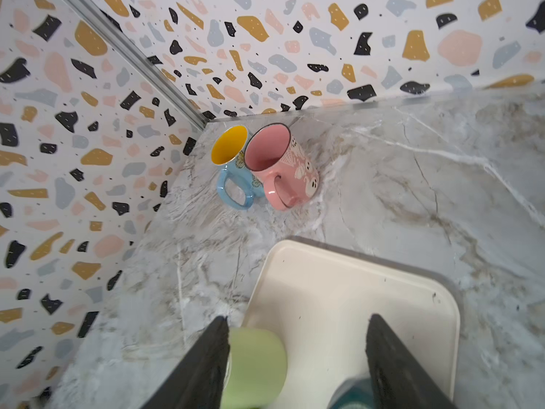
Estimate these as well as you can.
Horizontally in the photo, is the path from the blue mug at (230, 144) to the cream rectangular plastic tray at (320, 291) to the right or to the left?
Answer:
right
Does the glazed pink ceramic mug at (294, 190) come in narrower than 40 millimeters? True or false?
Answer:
False.
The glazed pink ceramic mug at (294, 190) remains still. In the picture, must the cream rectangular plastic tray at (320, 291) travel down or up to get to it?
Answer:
up
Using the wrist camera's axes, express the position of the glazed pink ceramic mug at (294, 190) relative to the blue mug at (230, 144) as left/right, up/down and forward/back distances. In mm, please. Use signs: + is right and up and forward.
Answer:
(+121, -81, -73)
